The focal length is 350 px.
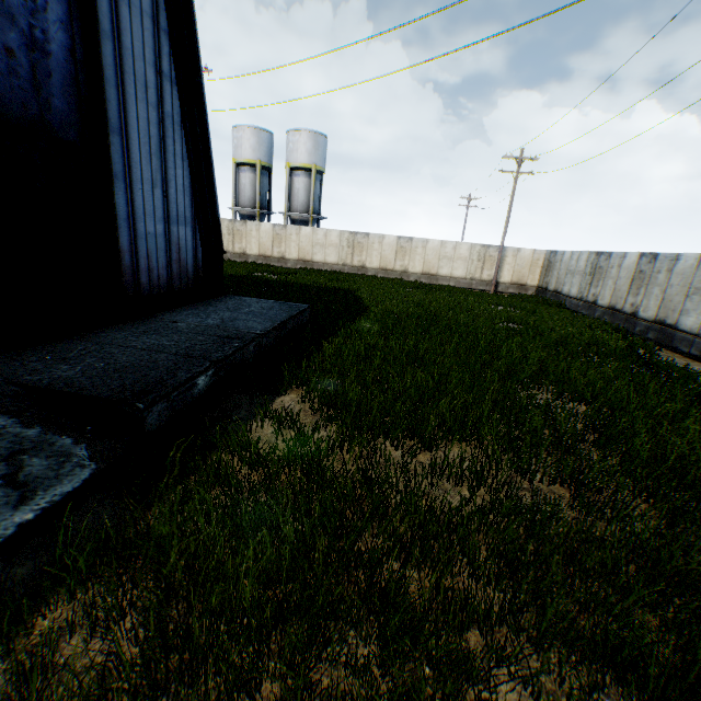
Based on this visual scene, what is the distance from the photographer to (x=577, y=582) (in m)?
3.20

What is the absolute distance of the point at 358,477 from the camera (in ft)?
14.1

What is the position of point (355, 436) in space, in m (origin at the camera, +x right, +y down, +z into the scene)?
(0.07, 1.28, 5.22)

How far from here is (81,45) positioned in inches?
259

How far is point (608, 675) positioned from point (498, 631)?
31.0 inches

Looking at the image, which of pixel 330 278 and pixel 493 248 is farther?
pixel 493 248

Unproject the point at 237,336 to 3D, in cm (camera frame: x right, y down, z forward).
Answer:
(-254, -31, 785)

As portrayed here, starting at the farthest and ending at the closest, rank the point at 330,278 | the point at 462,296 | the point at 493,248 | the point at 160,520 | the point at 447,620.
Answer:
1. the point at 493,248
2. the point at 330,278
3. the point at 462,296
4. the point at 160,520
5. the point at 447,620

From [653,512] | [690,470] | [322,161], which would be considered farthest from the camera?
[322,161]

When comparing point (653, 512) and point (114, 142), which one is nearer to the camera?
point (653, 512)

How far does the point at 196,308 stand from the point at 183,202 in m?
3.09

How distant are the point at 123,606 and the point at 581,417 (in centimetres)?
766

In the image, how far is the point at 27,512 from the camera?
3352 millimetres

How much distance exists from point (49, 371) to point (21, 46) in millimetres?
5266

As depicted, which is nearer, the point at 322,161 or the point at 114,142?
the point at 114,142

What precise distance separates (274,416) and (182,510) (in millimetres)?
2209

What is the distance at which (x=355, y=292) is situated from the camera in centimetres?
1823

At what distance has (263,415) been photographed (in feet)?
17.7

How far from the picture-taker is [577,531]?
13.1ft

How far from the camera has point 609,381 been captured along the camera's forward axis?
28.1ft

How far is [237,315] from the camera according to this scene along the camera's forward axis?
383 inches

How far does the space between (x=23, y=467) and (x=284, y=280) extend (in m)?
16.9

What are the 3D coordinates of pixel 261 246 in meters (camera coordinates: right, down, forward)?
(-8.05, -9.33, 31.59)
